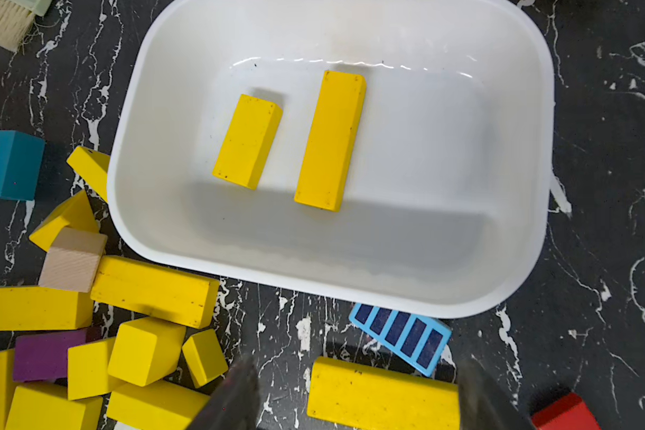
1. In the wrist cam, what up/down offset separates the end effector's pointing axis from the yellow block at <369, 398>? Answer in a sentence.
In the eye-in-hand camera, the up/down gap between the gripper's aim and the yellow block at <369, 398> is 11.8 cm down.
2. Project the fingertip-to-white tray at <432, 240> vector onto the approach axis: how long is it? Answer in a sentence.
The gripper's remaining advance to be level with the white tray at <432, 240> is 12.9 cm.
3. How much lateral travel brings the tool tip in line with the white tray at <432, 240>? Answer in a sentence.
The off-center distance of the white tray at <432, 240> from the gripper centerline is 4.7 cm to the right.
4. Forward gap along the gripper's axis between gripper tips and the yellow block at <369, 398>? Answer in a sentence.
In the pointing direction, the distance still to close between the jaws and the yellow block at <369, 398> is 7.2 cm.
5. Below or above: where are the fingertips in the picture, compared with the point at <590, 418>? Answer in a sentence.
In the picture, the fingertips are above the point at <590, 418>.
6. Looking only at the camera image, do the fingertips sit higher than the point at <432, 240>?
No.
